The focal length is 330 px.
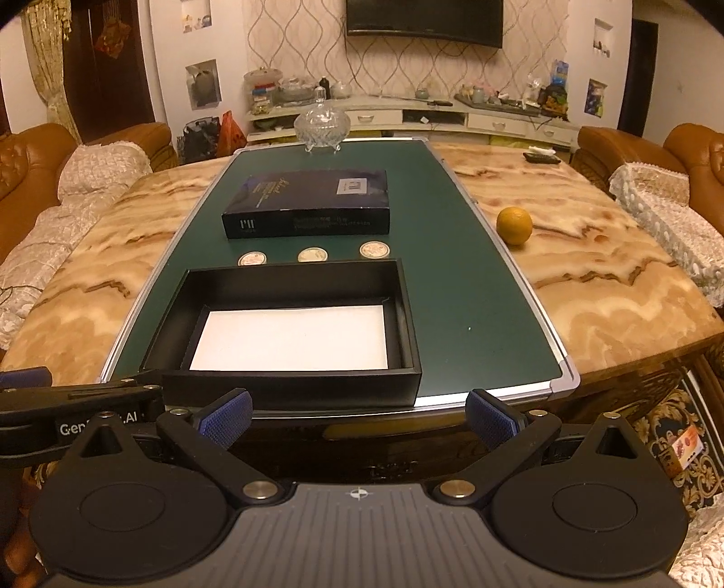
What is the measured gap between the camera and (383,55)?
6.006 ft

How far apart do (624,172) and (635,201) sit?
0.155 metres

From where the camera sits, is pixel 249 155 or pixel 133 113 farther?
pixel 133 113

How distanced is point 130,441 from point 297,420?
254 millimetres

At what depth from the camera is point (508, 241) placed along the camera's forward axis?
1.673 ft

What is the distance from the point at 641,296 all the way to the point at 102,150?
6.554 feet

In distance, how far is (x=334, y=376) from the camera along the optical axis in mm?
278

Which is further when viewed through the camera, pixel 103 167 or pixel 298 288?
pixel 103 167

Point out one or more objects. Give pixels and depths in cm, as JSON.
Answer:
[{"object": "green mat", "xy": [475, 294], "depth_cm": 42.2}, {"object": "empty black tray", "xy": [290, 389], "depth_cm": 29.5}]

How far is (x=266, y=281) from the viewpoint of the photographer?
0.400 meters

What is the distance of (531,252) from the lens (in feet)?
1.675

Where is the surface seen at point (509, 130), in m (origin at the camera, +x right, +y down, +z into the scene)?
(1.031, -1.240, 1.908)

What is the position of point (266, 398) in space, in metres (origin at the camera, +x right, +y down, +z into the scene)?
(-0.087, 0.082, 0.303)

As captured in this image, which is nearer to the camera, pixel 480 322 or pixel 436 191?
pixel 480 322

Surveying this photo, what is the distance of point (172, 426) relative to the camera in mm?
74

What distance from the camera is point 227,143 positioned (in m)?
1.909

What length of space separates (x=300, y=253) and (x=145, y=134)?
1.500 m

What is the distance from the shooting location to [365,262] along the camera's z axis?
1.287 ft
